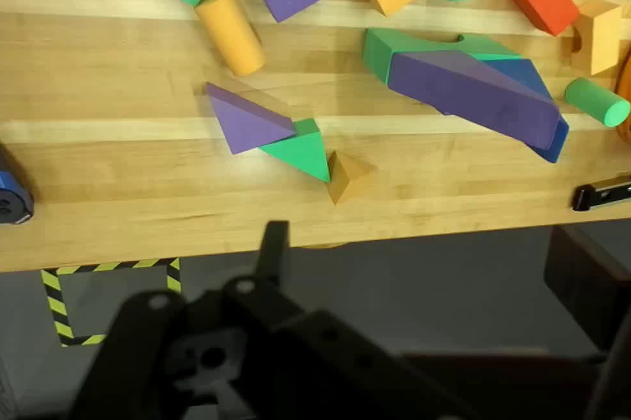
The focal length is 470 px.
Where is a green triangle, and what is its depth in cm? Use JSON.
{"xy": [303, 151], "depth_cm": 53.1}
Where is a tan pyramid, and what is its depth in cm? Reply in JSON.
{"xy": [346, 176], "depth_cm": 53.8}
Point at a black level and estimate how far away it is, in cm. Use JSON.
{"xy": [629, 189], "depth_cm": 74.6}
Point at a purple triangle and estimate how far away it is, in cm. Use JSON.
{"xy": [246, 118], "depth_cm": 49.5}
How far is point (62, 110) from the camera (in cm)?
47.3
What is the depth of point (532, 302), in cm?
243.0
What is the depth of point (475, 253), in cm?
210.7
